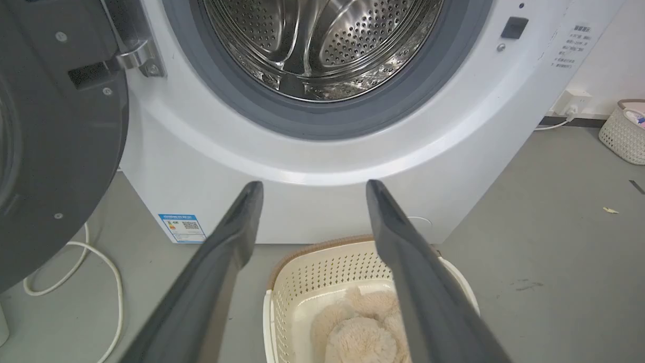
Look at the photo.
Please compare the spot at (74, 168) and the spot at (504, 58) and say which is nearer to the camera.
The spot at (74, 168) is the nearer one.
Which sits further from the lens, the spot at (515, 48) or the spot at (516, 319)?
It would be the spot at (516, 319).
What's the straight distance from the spot at (515, 48) over to the spot at (184, 48) in millimeters? No need to be exact.
approx 382 mm
Tell me if the spot at (560, 244) is nearer to the camera than 400 mm. (Y/N)
N
distance camera the spot at (365, 250)
[millimeters] No need to be exact.
It's about 481 mm away.
